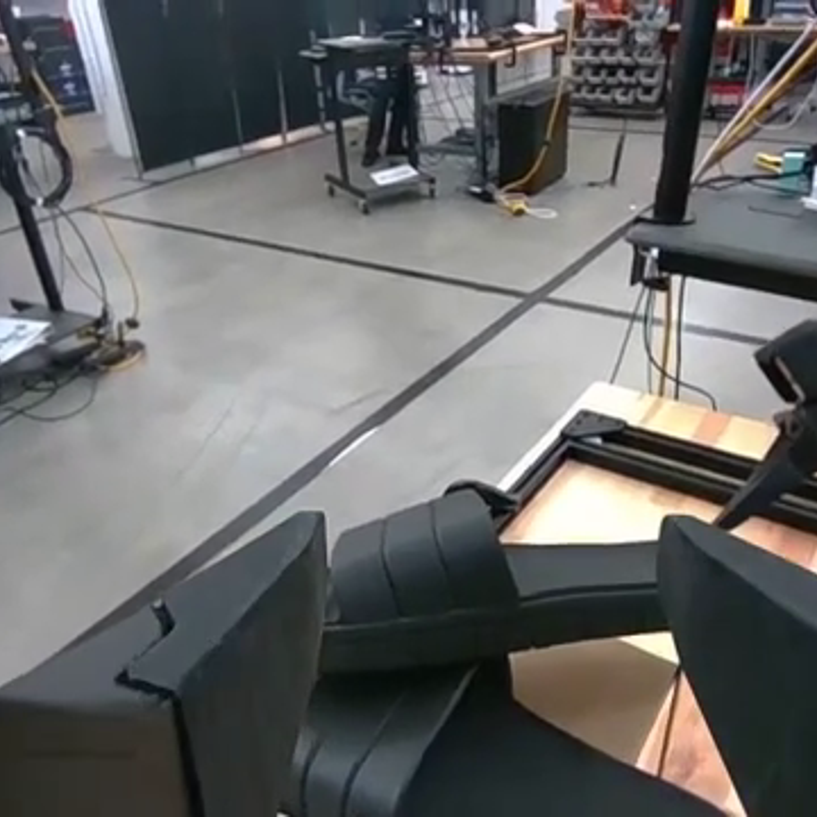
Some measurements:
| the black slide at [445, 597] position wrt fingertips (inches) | 0 to the left, then 6 down, then 8 forward |
